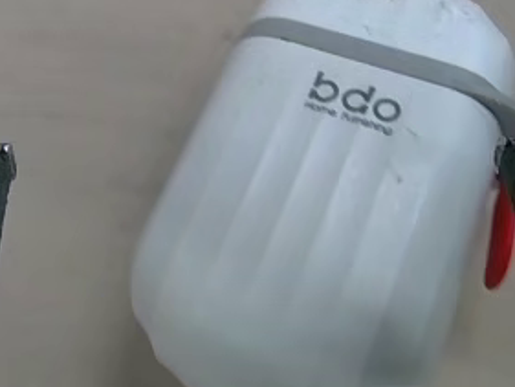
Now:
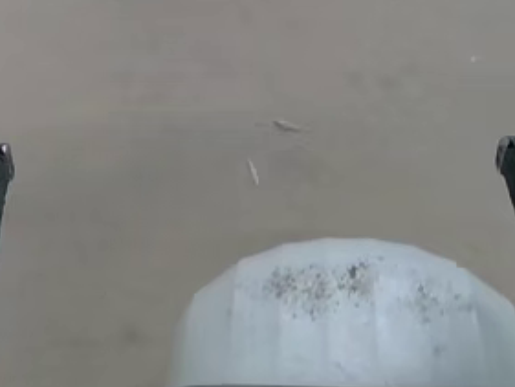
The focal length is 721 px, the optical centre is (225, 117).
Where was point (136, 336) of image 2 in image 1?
[231, 39]
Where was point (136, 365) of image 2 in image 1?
[225, 55]
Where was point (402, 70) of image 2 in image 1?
out of view
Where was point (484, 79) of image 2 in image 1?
out of view
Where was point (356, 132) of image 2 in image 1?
out of view
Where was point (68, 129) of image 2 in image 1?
out of view
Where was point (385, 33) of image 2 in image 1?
out of view
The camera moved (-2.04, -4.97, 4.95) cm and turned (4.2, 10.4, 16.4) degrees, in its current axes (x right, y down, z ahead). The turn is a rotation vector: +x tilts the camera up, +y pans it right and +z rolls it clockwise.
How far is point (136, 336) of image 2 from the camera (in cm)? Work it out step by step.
Same point in image 1: (231, 39)
Lens distortion: small
With the camera's turn undone = (231, 39) rotated by (-4.2, -10.4, -16.4) degrees = (86, 111)
Parallax in y = 111 - 336 = -225 px
Pixels from centre = 111 - 117 = -6 px
Depth = (focal length * move down - pixels from centre * move ahead) / parallax = (721 * (-4.97) - (-6) * 4.95) / (-225) = (-3583.37 - (-29.7)) / (-225) = -3553.67 / (-225) = 15.8 cm
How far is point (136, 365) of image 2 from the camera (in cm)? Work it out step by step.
Same point in image 1: (225, 55)
Lens distortion: small
With the camera's turn undone = (225, 55) rotated by (-4.2, -10.4, -16.4) degrees = (84, 128)
Parallax in y = 128 - 365 = -237 px
Pixels from centre = 128 - 117 = 11 px
Depth = (focal length * move down - pixels from centre * move ahead) / parallax = (721 * (-4.97) - 11 * 4.95) / (-237) = (-3583.37 - 54.45) / (-237) = -3637.82 / (-237) = 15.3 cm
